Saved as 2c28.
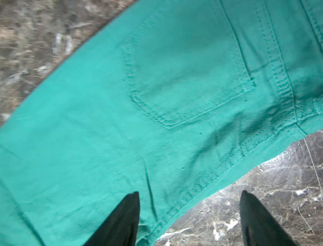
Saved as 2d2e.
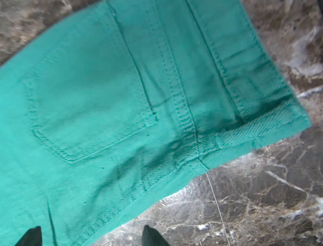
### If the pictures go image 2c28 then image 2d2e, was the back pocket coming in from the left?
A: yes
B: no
B

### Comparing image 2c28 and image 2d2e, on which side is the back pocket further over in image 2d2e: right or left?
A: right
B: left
B

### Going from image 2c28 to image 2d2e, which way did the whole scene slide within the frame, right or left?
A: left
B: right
A

